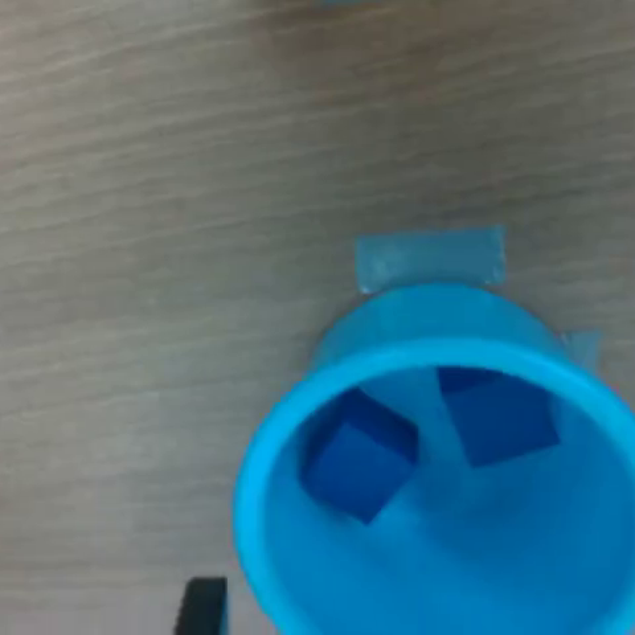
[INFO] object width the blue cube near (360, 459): 29 millimeters
